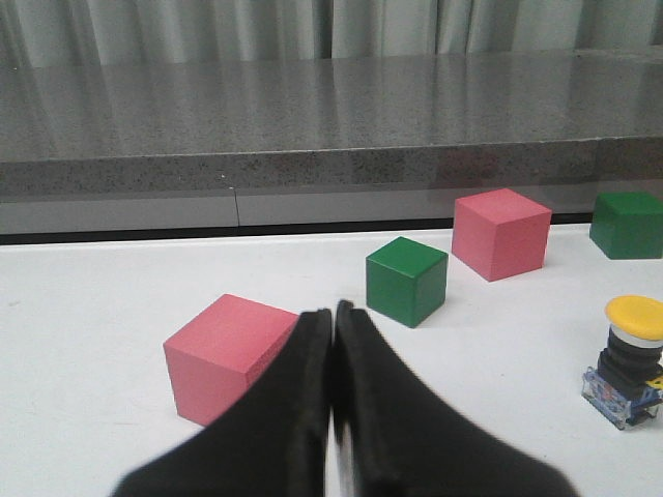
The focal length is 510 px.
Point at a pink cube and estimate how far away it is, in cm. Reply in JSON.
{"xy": [500, 227], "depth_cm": 44.0}
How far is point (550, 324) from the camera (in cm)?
40.8
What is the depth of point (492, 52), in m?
1.070
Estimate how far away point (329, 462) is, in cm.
26.5
